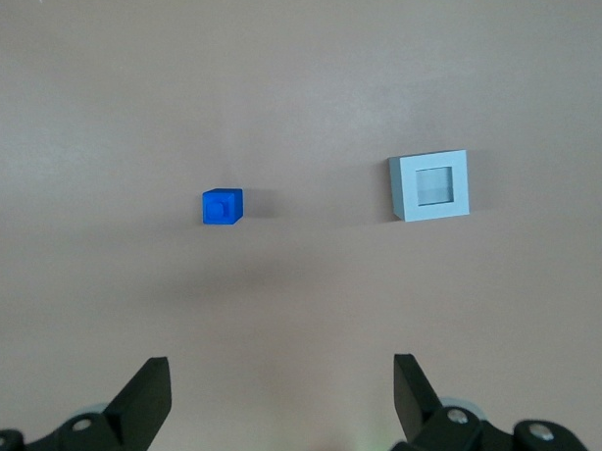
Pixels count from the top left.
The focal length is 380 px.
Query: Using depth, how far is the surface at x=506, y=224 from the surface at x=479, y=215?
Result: Somewhere around 5 centimetres.
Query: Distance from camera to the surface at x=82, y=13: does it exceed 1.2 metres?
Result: no
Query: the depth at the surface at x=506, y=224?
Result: Depth: 60 centimetres.
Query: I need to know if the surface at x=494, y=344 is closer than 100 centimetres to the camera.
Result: yes
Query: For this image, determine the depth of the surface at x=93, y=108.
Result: 59 centimetres from the camera.
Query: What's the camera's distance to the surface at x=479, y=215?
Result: The depth is 60 centimetres.
